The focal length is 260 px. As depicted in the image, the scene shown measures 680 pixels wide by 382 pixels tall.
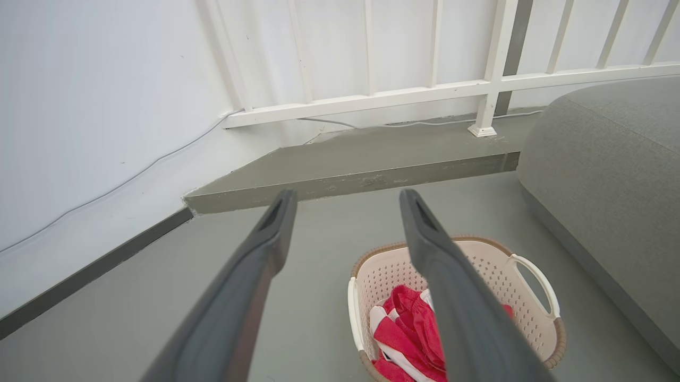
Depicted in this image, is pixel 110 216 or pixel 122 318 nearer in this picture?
pixel 122 318

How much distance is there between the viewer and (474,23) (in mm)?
811

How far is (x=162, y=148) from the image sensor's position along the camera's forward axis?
652 millimetres

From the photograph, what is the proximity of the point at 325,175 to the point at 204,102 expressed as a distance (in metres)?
0.384

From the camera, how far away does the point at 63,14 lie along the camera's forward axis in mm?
439

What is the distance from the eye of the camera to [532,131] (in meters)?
0.552

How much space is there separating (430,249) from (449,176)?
2.495 ft

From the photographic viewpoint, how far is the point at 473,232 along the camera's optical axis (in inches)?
24.28

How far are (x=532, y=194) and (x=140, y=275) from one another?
37.11 inches

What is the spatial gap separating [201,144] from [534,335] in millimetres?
832

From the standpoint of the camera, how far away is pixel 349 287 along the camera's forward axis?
0.391m

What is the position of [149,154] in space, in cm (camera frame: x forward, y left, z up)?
(63.4, 47.0, 6.6)

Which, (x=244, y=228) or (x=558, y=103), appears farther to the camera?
(x=244, y=228)

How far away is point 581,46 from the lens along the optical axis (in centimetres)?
75.1

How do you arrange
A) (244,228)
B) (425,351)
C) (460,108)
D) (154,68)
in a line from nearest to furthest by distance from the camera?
(425,351) → (154,68) → (244,228) → (460,108)

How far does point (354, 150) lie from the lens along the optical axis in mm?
857

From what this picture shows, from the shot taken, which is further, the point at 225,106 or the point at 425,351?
the point at 225,106

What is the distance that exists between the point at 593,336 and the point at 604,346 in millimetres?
19

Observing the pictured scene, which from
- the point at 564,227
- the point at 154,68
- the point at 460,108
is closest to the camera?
the point at 564,227

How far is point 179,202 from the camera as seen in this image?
737 millimetres

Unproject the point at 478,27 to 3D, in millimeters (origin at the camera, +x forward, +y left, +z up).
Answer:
(818, -455, 500)

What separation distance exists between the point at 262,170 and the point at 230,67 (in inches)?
12.02

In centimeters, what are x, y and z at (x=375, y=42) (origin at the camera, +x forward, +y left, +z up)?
(83.5, -12.1, 45.3)
